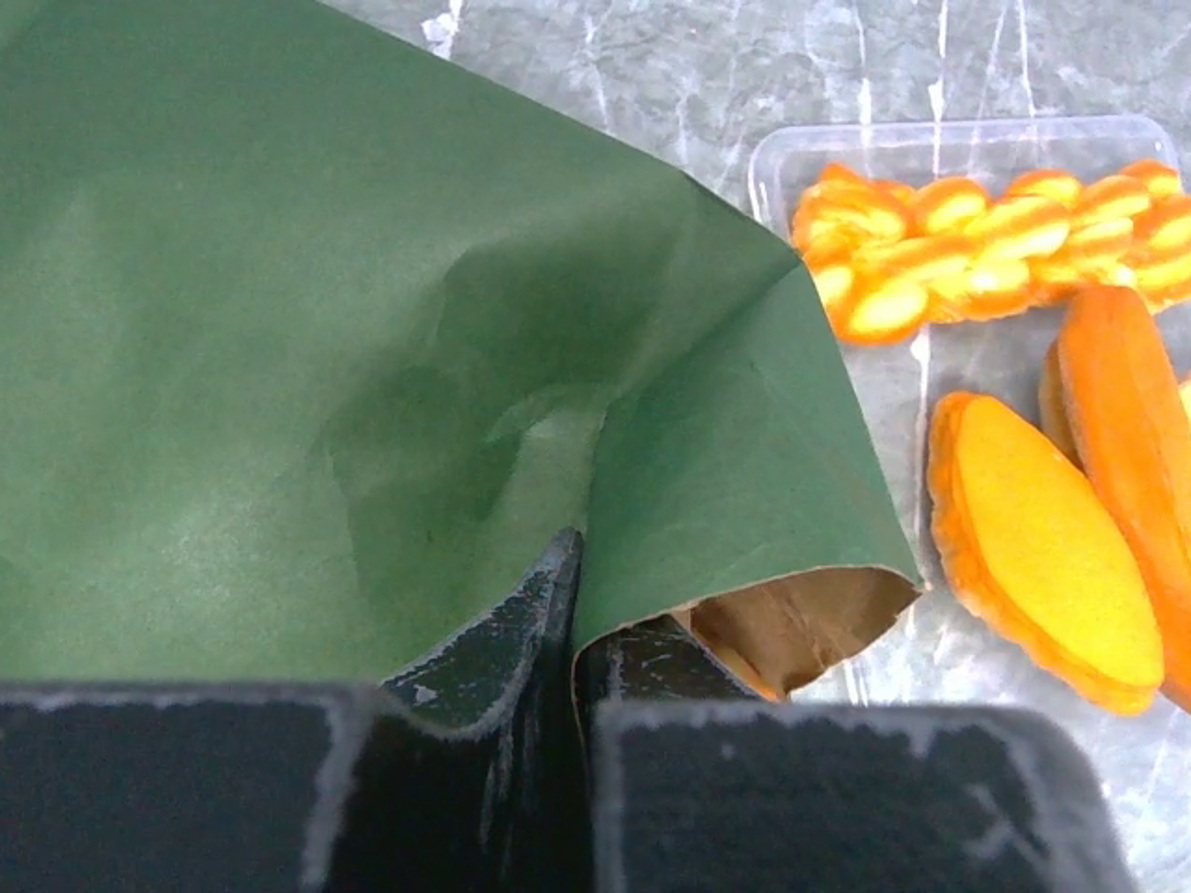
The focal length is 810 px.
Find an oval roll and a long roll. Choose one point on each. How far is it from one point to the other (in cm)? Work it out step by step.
Oval roll: at (1039, 549), depth ≈ 31.0 cm
Long roll: at (1169, 512), depth ≈ 31.7 cm
Difference across the image ≈ 5.8 cm
Depth difference = 31.7 - 31.0 = 0.7 cm
Straight-line distance = √(difference across the image² + depth difference²) = √(5.8² + 0.7²) = 5.8 cm
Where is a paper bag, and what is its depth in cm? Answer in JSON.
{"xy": [211, 335], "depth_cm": 23.2}
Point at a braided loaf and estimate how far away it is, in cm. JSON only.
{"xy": [1000, 242], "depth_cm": 34.3}
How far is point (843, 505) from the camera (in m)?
0.11
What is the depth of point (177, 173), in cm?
23.5
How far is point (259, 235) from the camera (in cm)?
23.2
